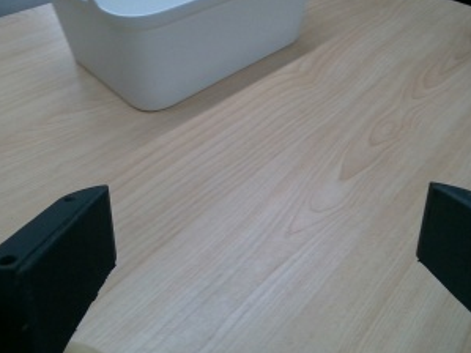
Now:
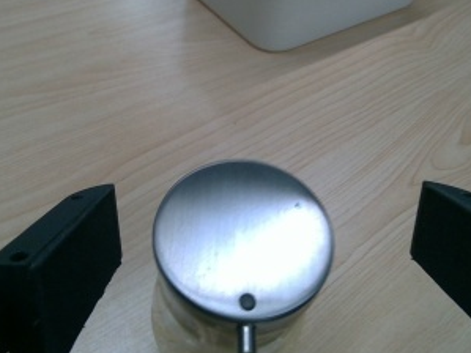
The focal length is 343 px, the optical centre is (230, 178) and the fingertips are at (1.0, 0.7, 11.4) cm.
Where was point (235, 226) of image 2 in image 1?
out of view
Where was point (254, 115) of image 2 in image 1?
[129, 185]
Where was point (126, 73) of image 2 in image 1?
out of view
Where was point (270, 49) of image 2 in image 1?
[149, 109]
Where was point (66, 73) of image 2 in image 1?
out of view
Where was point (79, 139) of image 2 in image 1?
out of view
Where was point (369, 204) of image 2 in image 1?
[243, 264]
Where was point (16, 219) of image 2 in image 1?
out of view
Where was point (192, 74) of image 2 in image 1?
[68, 149]
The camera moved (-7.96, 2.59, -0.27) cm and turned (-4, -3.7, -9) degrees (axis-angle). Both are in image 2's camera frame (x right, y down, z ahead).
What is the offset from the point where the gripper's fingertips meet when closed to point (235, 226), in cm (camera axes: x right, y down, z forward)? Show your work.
In image 1: out of view, so can't triangulate
Estimated depth: about 10.4 cm
Right of the camera = (x - centre x) * depth / focal length = (235 - 230) * 10.4 / 343 = 0.2 cm
Down from the camera = (y - centre y) * depth / focal length = (226 - 178) * 10.4 / 343 = 1.5 cm
Offset = (right, down, depth) - fingertips = (0.2, 1.5, 10.4) - (1.0, 0.7, 11.4) = (-0.8, 0.8, -1.0) cm
Between the fingers? yes
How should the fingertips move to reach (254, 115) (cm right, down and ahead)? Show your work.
In image 1: (129, 185)
Lens distortion: small
Corrected for the turn = (129, 185) rotated by (4, 3.7, 9) degrees = (154, 147)
Shift in x = 154 - 254 = -100 px
Pixels from centre = 154 - 230 = -76 px
Depth = (focal length * move right - pixels from centre * move ahead) / shift = (343 * (-7.96) - (-76) * (-0.27)) / (-100) = (-2730.28 - 20.52) / (-100) = -2750.8 / (-100) = 27.5 cm
Right of the camera = (x - centre x) * depth / focal length = (254 - 230) * 27.5 / 343 = 1.9 cm
Down from the camera = (y - centre y) * depth / focal length = (115 - 178) * 27.5 / 343 = -5.1 cm
Offset = (right, down, depth) - fingertips = (1.9, -5.1, 27.5) - (1.0, 0.7, 11.4) = (0.9, -5.8, 16.1) cm
Between the fingers? no
